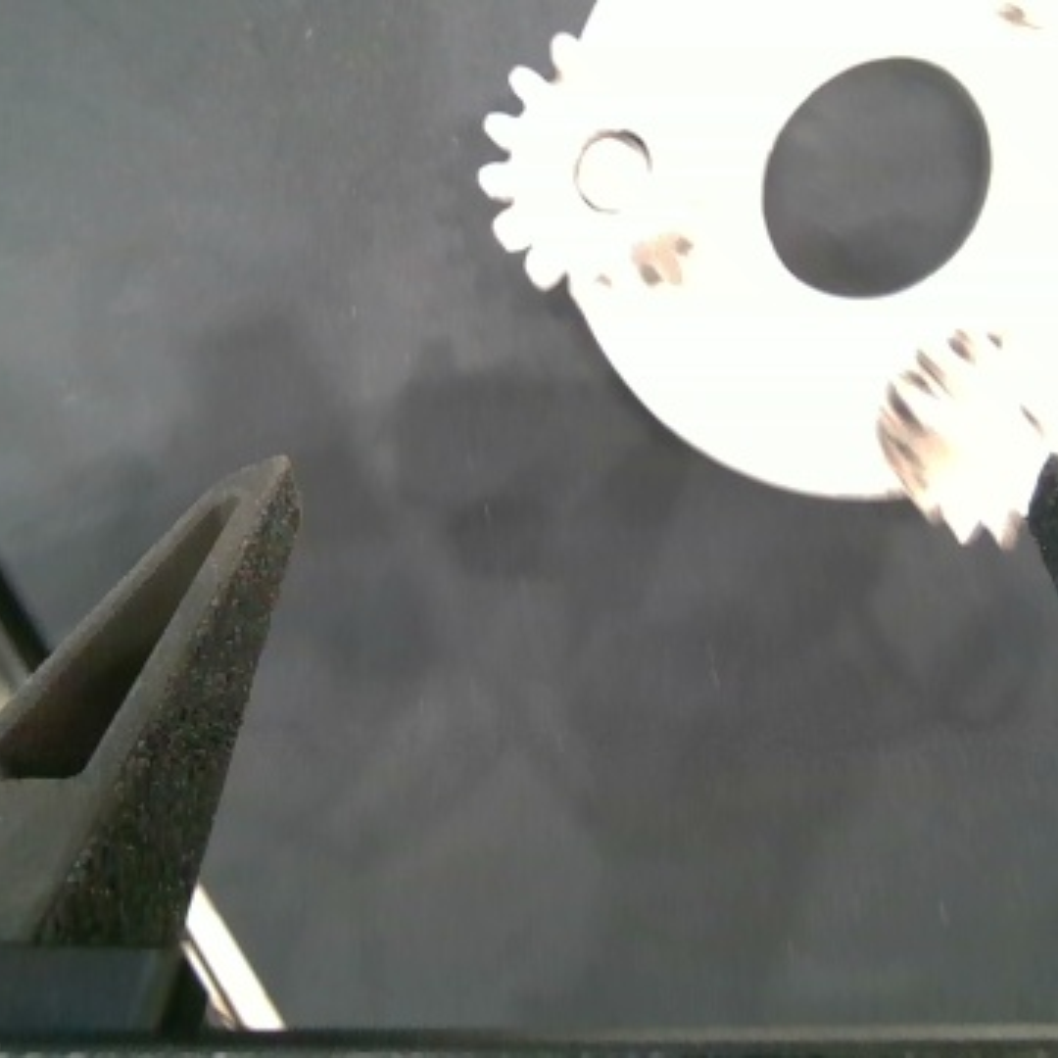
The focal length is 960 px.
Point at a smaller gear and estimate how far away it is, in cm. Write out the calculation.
Pixel: (980, 415)
Endpoints: (908, 496), (1050, 376)
Span in pixels = sqrt((1050 - 908)^2 + (496 - 376)^2) = 186 px
Actual span ≈ 3.8 cm
Depth = focal length * actual span / span in pixels = 960 * 3.8 / 186 = 19.6 cm
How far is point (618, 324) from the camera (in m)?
0.222
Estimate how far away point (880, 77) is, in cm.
20.2
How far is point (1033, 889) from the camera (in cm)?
27.2
